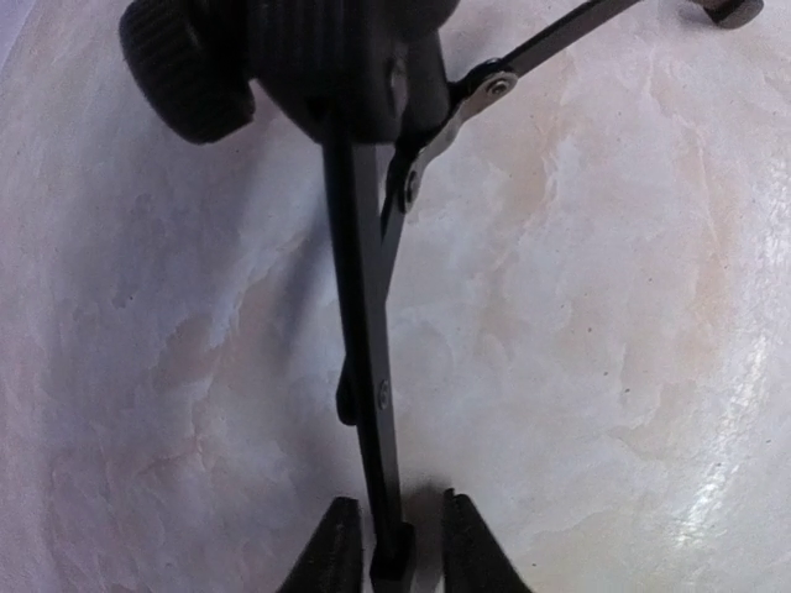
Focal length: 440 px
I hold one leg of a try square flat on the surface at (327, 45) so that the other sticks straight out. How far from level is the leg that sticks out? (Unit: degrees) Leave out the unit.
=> 57
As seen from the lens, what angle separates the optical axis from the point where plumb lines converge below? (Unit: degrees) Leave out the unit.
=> 11
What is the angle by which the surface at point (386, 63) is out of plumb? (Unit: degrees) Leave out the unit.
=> 10
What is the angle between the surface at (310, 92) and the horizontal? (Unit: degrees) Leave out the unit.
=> 72
